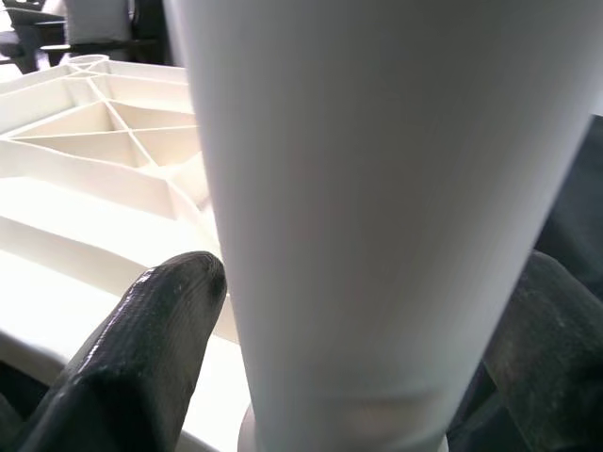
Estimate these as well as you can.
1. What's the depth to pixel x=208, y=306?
83 mm, roughly.
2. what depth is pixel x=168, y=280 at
Estimated at 74 mm.
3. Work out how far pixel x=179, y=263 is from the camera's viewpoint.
Its depth is about 88 mm.
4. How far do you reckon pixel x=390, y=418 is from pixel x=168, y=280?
Approximately 48 mm.
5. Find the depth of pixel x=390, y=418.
67 mm or so.
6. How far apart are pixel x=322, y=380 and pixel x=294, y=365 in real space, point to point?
The distance is about 5 mm.
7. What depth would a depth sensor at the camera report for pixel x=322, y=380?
It's 62 mm away.
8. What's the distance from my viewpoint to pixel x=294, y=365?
62 mm or so.
